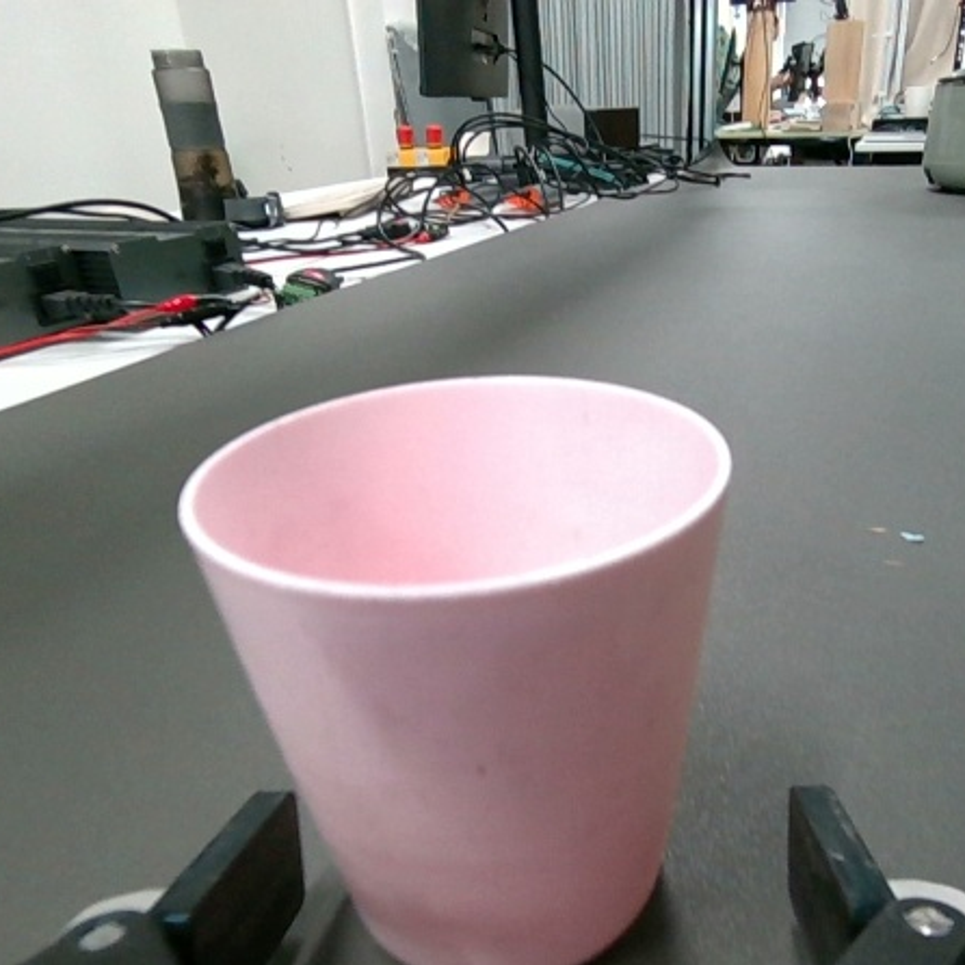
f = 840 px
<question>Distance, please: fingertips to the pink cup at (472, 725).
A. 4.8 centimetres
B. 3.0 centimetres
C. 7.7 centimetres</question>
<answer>C</answer>
